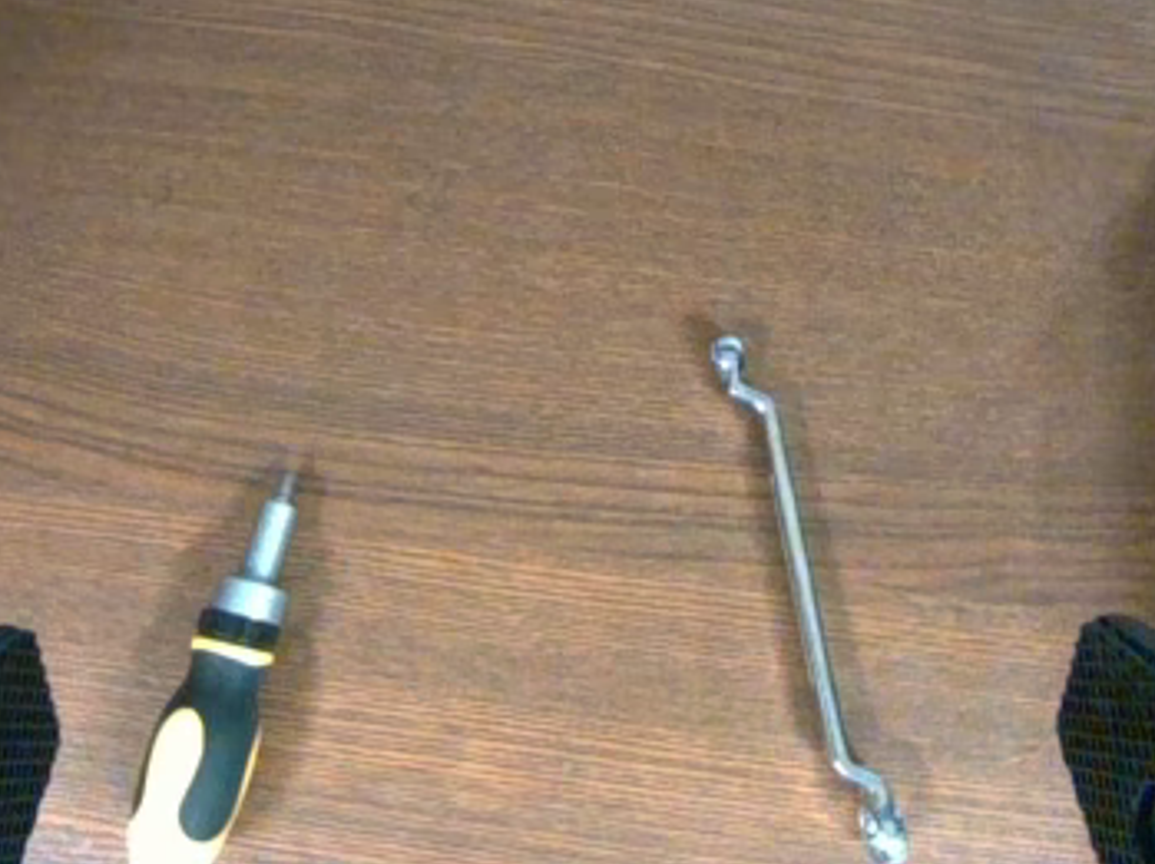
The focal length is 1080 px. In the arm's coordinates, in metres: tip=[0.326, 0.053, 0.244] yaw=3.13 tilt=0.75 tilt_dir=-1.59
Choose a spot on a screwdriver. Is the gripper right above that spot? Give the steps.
Screwdriver: at (206, 743)
Going straight down, the gripper lands at: (553, 642)
Offset right in the image ≈ -0.098 m
Offset up in the image ≈ -0.027 m
Image right, in the arm's axes = (cos(yaw), sin(yaw)) = (cos(3.13), sin(3.13)) = (-1.000, 0.012)
Image up, in the arm's axes = (-sin(yaw), cos(yaw)) = (-0.012, -1.000)
Move = offset right × image right + offset up × image up = -0.098 × (-1.000, 0.012) + (-0.027) × (-0.012, -1.000) = (0.098, 0.026) m
New position = tip + move = (0.326, 0.053) + (0.098, 0.026) = (0.424, 0.079) m
Distance to move = √(0.098² + 0.026²) = 0.101 m
Lined up (within 0.02 m)? 0.101 ≥ 0.02, so no
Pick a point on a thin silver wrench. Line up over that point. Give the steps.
Thin silver wrench: at (881, 825)
Going straight down, the gripper lands at: (553, 642)
Offset right in the image ≈ 0.097 m
Offset up in the image ≈ -0.051 m
Image right, in the arm's axes = (cos(yaw), sin(yaw)) = (cos(3.13), sin(3.13)) = (-1.000, 0.012)
Image up, in the arm's axes = (-sin(yaw), cos(yaw)) = (-0.012, -1.000)
Move = offset right × image right + offset up × image up = 0.097 × (-1.000, 0.012) + (-0.051) × (-0.012, -1.000) = (-0.096, 0.052) m
New position = tip + move = (0.326, 0.053) + (-0.096, 0.052) = (0.230, 0.105) m
Distance to move = √((-0.096)² + 0.052²) = 0.109 m
Already lined up (within 0.02 m)? 0.109 ≥ 0.02, so no
